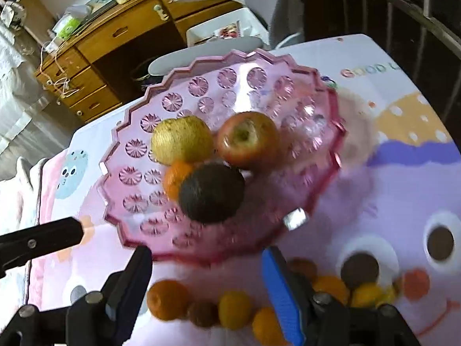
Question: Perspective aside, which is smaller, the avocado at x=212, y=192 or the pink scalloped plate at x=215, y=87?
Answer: avocado

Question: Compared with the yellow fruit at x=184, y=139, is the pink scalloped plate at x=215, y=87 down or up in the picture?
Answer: up

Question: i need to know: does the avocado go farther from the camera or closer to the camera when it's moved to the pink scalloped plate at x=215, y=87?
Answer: farther

